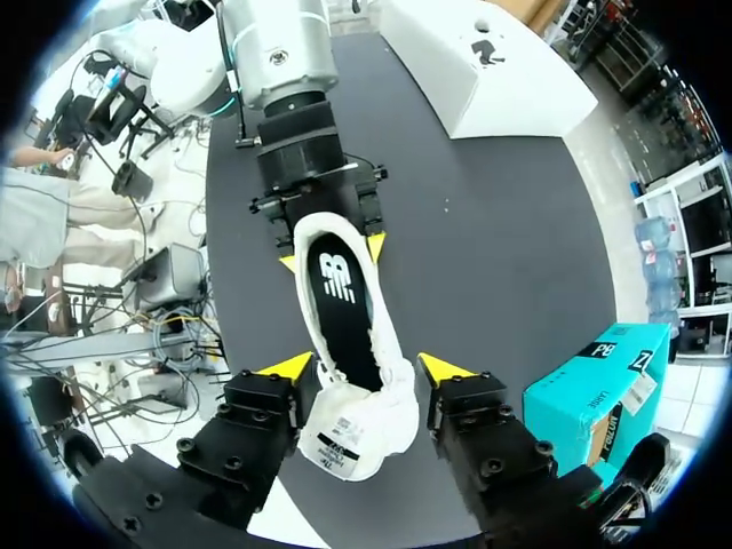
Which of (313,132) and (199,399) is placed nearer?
(313,132)

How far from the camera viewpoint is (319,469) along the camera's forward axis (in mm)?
268

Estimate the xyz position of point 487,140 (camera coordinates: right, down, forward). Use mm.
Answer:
(202, -219, 330)

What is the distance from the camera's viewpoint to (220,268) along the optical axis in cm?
30.4

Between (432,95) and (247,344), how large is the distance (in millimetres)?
475

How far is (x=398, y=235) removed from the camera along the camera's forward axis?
0.309 m

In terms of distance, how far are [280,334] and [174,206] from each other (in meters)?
1.431

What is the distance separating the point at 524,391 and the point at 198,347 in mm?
1166

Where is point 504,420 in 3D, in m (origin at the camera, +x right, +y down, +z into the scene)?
(0.048, 0.053, 0.063)

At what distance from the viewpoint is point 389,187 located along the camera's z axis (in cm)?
31.7

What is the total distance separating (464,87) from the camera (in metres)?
0.227

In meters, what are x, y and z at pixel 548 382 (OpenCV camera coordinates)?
(0.276, 0.172, 0.263)

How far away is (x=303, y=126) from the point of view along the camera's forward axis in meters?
0.174

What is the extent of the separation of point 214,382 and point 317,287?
2.967ft

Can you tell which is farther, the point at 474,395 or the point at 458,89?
the point at 458,89

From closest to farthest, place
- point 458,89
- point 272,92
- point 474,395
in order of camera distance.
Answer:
point 474,395, point 272,92, point 458,89

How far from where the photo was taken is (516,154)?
32.8 centimetres

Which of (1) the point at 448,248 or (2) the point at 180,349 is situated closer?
(1) the point at 448,248

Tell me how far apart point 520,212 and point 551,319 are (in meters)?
0.177

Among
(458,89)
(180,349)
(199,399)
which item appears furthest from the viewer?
(180,349)

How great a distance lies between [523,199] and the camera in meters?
0.317

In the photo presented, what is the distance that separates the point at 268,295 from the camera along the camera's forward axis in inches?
11.80

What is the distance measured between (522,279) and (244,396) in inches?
14.05
